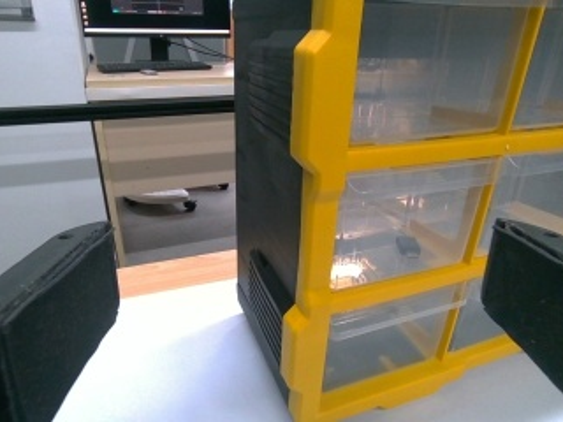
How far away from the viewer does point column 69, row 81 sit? ~112.4 centimetres
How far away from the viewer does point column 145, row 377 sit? ~32.0 centimetres
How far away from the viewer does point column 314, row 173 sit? ~19.2 centimetres
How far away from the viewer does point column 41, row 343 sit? ~6.1 centimetres
